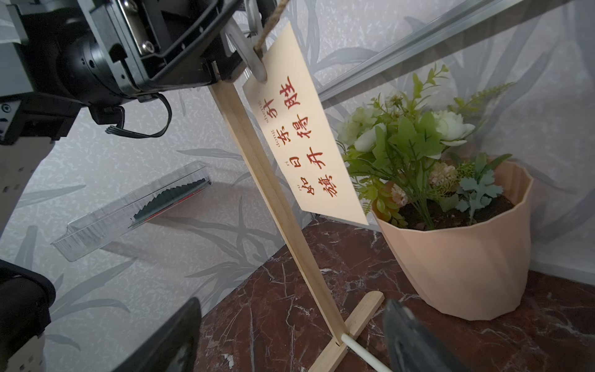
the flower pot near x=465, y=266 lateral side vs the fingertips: right
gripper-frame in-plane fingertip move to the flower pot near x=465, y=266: right: 22.4cm, down: 11.8cm
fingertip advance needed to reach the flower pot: 13.8cm
